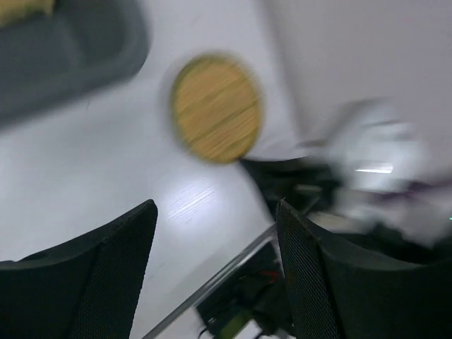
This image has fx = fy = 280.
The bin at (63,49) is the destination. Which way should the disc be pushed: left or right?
Left
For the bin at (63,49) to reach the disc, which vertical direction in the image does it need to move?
Down
